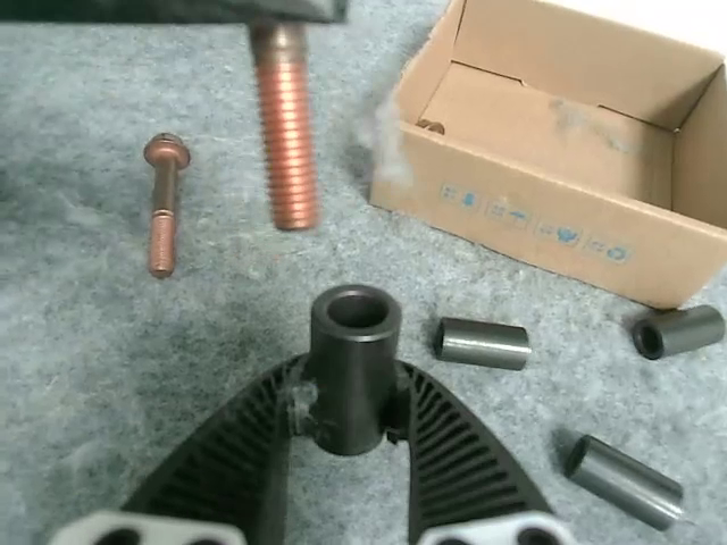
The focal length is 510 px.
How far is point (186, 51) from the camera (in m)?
0.314
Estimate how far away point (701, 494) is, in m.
0.191
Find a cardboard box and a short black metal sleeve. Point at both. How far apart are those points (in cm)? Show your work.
Cardboard box: pixel (579, 159), depth: about 29.9 cm
Short black metal sleeve: pixel (609, 474), depth: about 17.7 cm
Gap across the image: about 14.1 cm
Depth gap = 29.9 - 17.7 = 12.2 cm
Distance = sqrt(gap across the image^2 + depth gap^2) = sqrt(14.1^2 + 12.2^2) = 18.6 cm
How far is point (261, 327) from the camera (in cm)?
20.7
